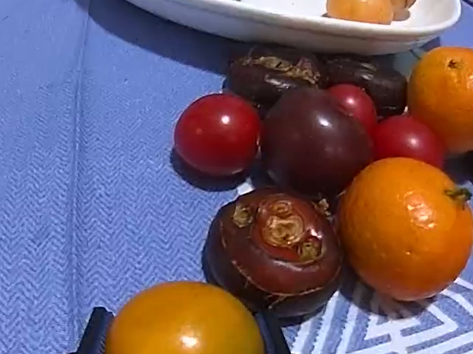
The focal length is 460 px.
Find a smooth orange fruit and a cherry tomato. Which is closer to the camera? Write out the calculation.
Smooth orange fruit: pixel (182, 346), depth ≈ 9.1 cm
Cherry tomato: pixel (215, 140), depth ≈ 15.0 cm
Depths: 9.1 < 15.0
Closer: smooth orange fruit
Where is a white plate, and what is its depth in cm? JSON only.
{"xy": [252, 13], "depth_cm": 17.9}
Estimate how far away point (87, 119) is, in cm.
18.3
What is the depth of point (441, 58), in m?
0.157
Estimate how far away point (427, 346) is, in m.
0.128
